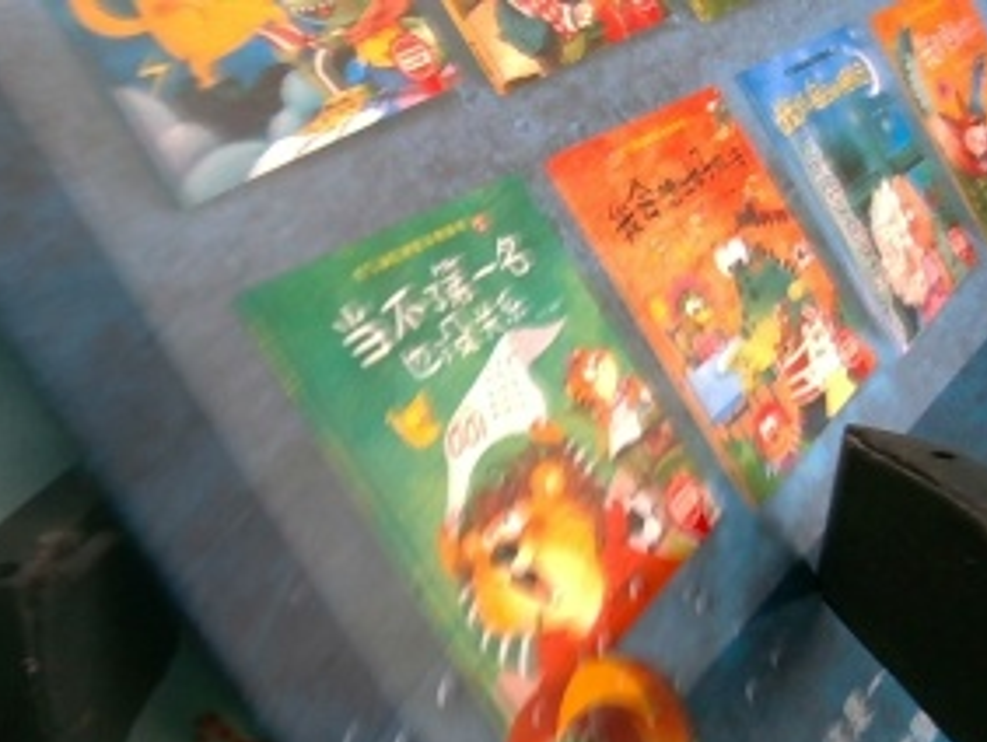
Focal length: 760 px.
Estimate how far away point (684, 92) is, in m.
0.12
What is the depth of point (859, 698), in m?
0.09
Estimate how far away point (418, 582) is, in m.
0.07
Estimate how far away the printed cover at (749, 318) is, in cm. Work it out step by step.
Physical size ≈ 5.3 cm
Opposite edges: (626, 123), (819, 428)
Size in the image = √((819 - 626)² + (428 - 123)²) = 361 px
Depth = focal length × physical size / size in the image = 760 × 5.3 / 361 = 11.2 cm
